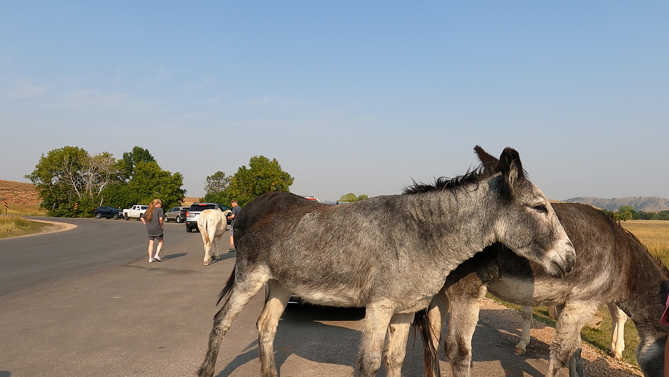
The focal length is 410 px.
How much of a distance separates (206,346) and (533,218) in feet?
14.4

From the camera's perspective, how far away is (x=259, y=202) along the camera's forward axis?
16.8 ft

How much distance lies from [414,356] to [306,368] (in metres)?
1.57

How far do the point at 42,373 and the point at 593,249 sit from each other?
6093 mm

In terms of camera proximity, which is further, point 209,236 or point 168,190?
point 168,190

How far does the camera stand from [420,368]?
5.17 m

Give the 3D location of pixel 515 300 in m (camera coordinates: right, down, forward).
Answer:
(2.00, 1.24, 4.59)

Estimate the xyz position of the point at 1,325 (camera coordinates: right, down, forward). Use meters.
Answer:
(-5.12, 2.09, 6.37)

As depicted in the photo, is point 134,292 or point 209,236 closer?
point 134,292

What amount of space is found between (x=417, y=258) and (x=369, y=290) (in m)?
0.51

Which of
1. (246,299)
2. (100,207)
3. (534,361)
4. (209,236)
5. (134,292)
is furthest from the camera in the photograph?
(100,207)

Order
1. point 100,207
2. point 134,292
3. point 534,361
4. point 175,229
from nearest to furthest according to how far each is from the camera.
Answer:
point 534,361
point 134,292
point 175,229
point 100,207

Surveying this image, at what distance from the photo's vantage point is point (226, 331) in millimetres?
4469

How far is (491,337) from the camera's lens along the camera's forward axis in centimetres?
644

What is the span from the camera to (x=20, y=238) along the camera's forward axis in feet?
71.9

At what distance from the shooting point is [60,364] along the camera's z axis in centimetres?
476

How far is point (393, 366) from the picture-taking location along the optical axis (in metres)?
4.09

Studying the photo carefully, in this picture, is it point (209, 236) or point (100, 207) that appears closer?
point (209, 236)

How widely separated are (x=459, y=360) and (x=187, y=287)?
7.36m

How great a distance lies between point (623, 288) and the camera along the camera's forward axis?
15.1 feet

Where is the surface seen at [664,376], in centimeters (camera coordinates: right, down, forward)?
(218, 124, 274)

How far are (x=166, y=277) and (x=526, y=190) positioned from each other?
391 inches

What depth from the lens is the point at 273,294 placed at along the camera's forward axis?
498 centimetres
